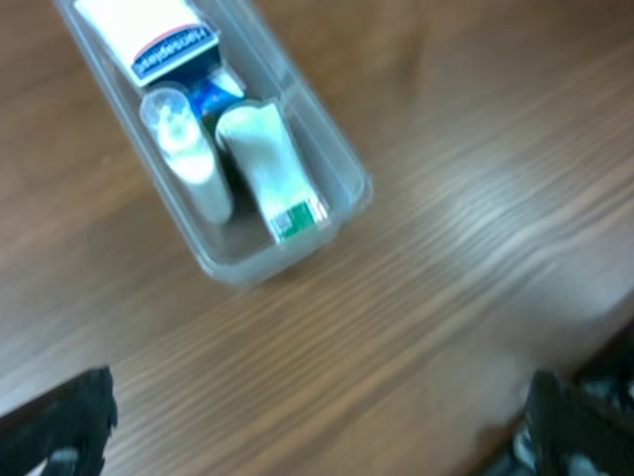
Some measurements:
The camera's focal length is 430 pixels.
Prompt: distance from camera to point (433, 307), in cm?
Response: 37.8 centimeters.

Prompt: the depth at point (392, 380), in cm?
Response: 35.5 centimeters.

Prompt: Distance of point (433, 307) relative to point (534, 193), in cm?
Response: 16.2 centimeters.

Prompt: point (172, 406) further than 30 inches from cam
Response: No.

